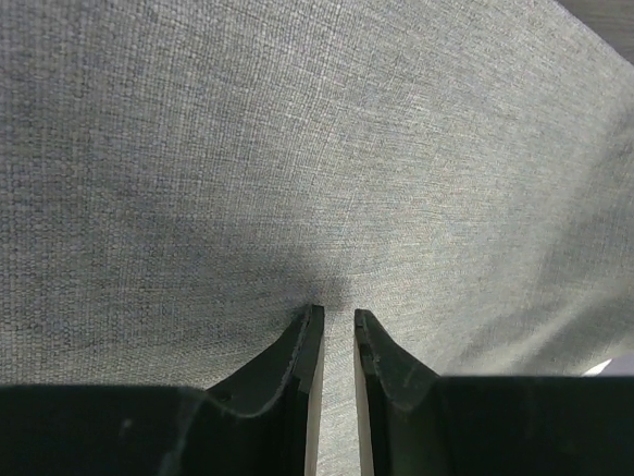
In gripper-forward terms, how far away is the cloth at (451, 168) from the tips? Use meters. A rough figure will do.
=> 0.05 meters.
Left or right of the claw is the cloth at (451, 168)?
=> Right.
